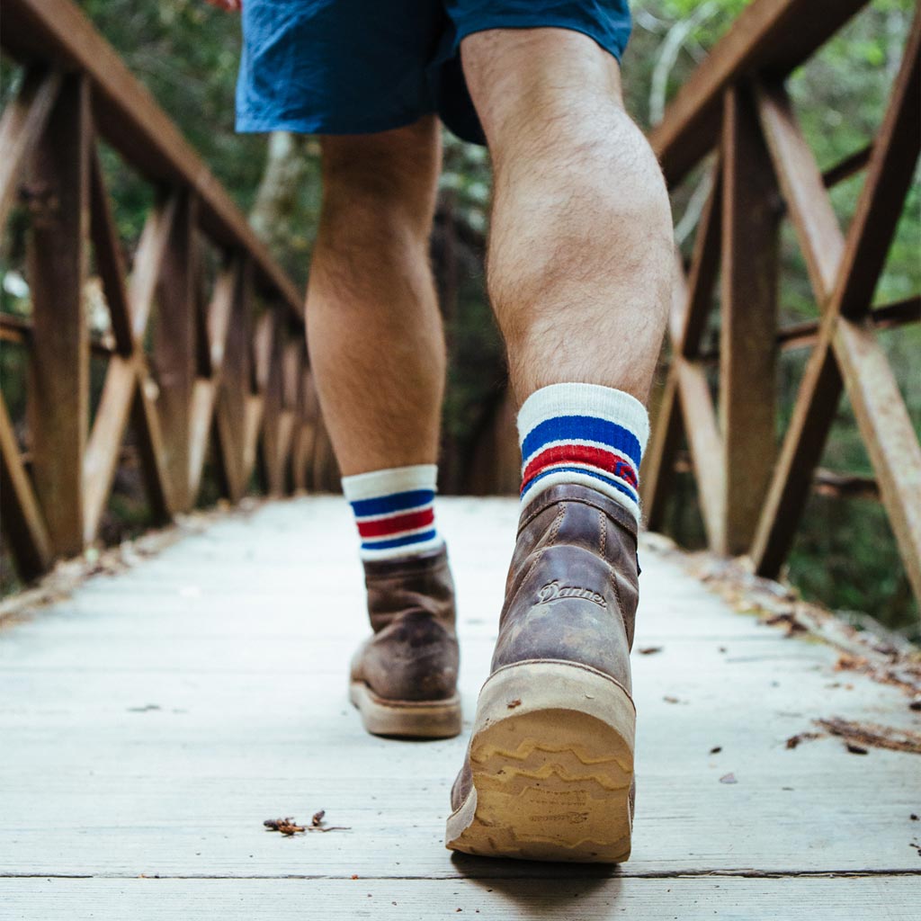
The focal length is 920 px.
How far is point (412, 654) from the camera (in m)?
0.965
